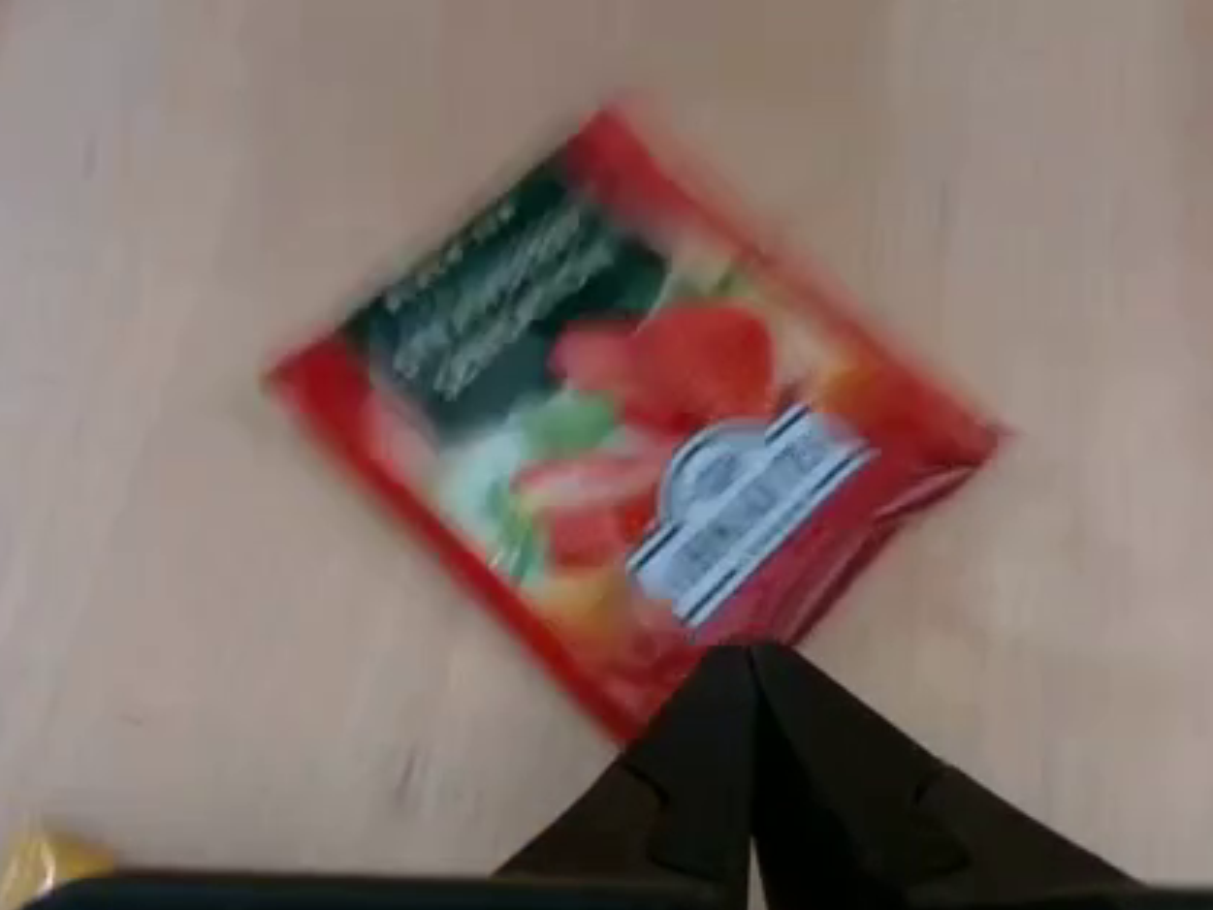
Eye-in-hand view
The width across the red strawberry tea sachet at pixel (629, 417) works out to 75 mm.
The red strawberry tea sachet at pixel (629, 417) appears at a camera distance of 128 mm.
